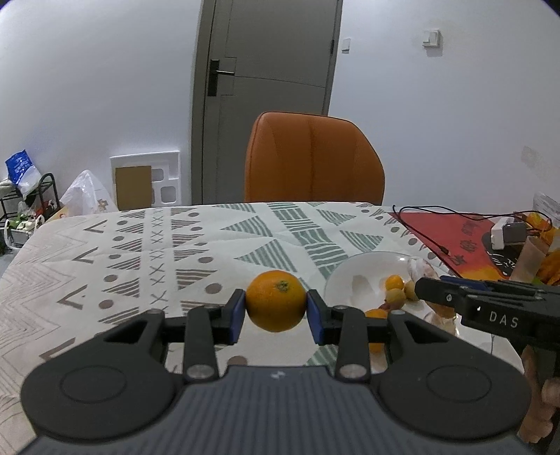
> What distance is the patterned tabletop at x=147, y=245 from the camera at? Give it in m. Leave out the unit.
0.341
> Estimate the true distance between the patterned tabletop at x=147, y=245 and the spot at pixel x=235, y=170. Give it in m. Leave out the unit.
1.402
> Guess how far the spot at pixel x=417, y=188 is from the lens. Give it in m. Leave out the unit.
1.011
